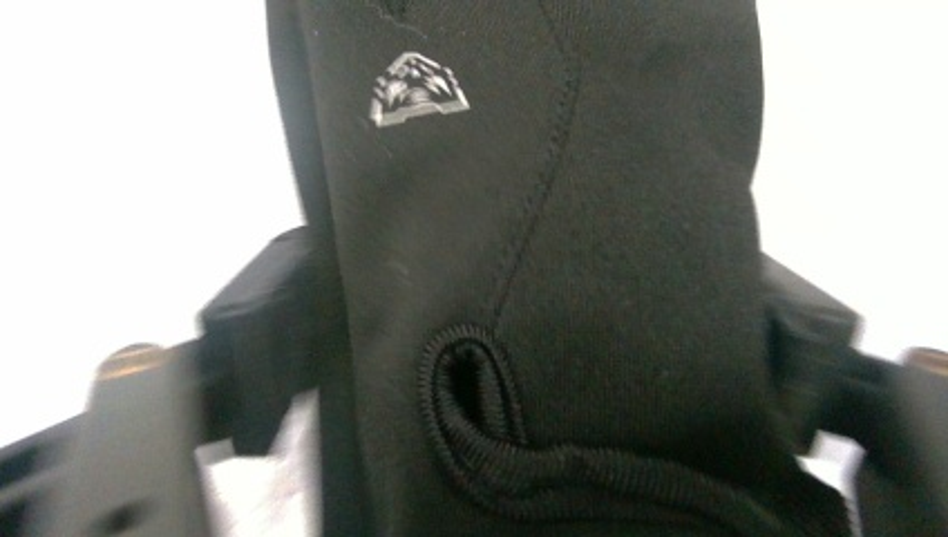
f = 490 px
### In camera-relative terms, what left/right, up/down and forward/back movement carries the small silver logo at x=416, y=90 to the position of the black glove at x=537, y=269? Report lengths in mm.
19 millimeters right, 30 millimeters down and 7 millimeters back

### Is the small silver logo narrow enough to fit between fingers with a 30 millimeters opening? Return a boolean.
True

